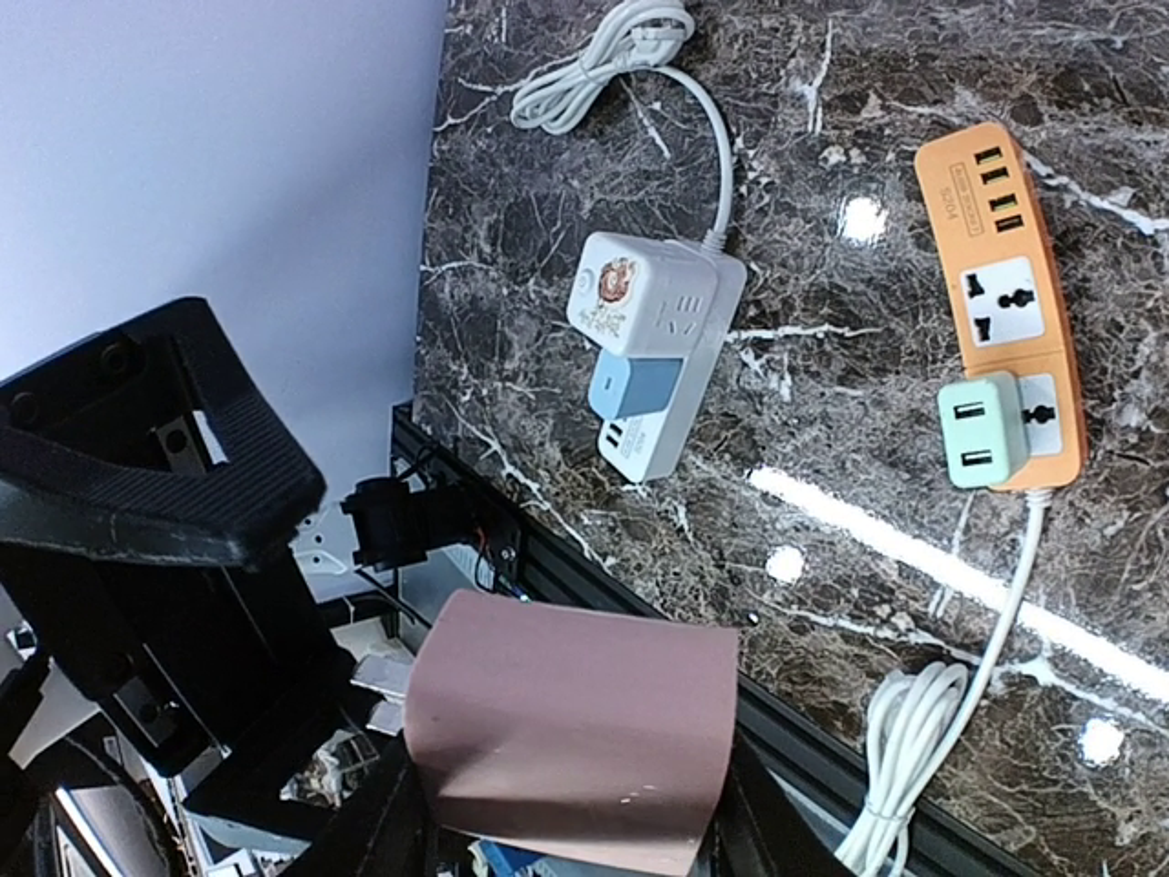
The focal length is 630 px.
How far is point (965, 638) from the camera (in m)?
0.272
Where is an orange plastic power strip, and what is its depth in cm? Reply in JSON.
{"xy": [972, 172], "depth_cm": 21.5}
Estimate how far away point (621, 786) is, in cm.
7.3
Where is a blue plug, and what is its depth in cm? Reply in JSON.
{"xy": [631, 388], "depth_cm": 35.0}
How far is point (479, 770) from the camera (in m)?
0.076
